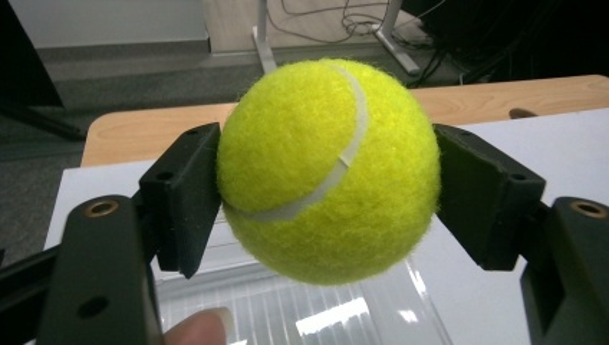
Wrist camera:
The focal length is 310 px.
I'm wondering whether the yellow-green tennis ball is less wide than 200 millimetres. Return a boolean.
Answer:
true
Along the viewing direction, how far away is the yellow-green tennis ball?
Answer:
Depth: 78 millimetres.
